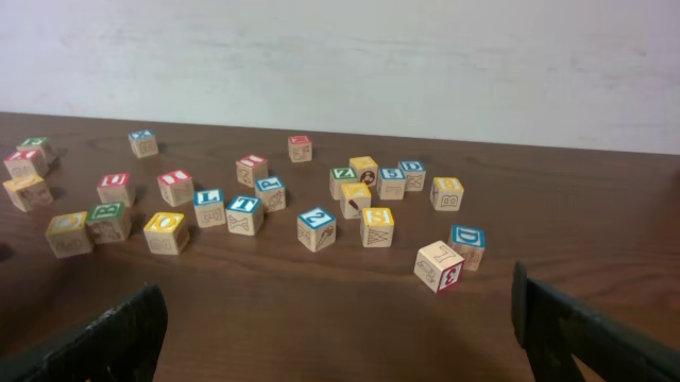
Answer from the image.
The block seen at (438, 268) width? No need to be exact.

about 4 centimetres

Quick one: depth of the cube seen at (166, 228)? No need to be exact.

about 33 centimetres

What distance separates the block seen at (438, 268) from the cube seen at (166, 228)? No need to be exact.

about 25 centimetres

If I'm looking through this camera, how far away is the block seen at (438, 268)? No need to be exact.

about 29 centimetres

